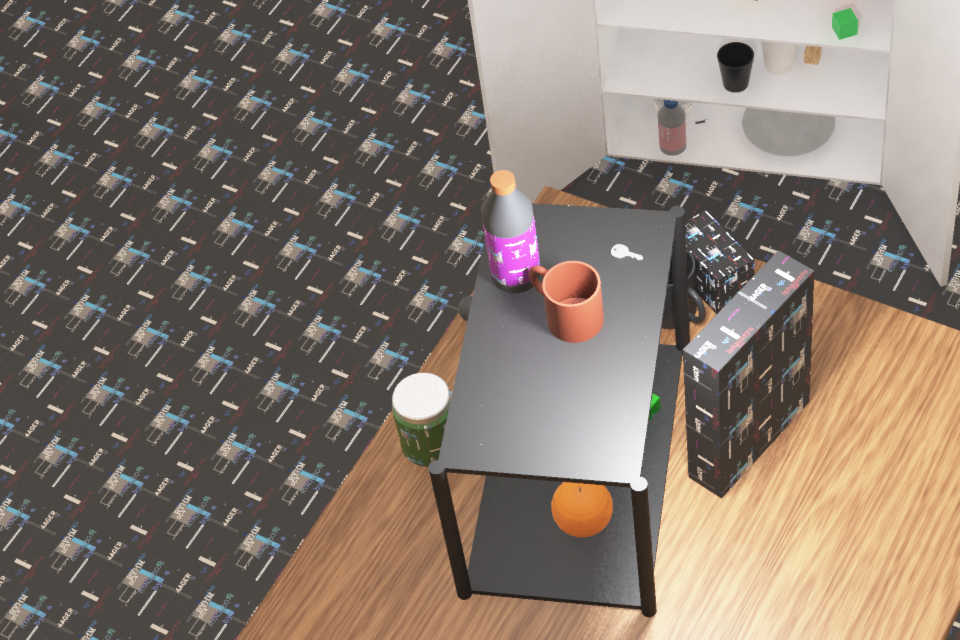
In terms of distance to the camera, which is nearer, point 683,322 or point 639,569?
point 639,569

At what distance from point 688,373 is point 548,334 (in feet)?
0.61

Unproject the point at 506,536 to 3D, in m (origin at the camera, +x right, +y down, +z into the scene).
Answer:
(0.036, 0.293, 2.776)

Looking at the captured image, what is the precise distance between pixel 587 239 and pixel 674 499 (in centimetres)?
38.6

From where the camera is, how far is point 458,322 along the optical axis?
3.02 m

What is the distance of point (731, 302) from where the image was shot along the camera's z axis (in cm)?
261.7

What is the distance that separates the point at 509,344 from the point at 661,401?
14.47 inches

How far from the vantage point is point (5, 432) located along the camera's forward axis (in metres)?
4.15

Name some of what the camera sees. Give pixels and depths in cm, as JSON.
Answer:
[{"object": "jar", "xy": [421, 416], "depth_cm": 277.7}, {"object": "bottle", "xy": [509, 234], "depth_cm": 255.5}]

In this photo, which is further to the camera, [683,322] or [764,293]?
[683,322]

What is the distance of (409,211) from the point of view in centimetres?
439.6

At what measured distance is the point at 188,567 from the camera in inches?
153.89

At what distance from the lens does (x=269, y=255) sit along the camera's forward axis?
4362mm

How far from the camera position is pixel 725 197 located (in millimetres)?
4327

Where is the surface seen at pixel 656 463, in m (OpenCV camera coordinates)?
(0.243, 0.198, 2.822)

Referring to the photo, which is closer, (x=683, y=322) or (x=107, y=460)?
(x=683, y=322)

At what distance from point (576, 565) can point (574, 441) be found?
298 millimetres

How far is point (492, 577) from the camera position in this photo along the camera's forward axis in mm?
2739
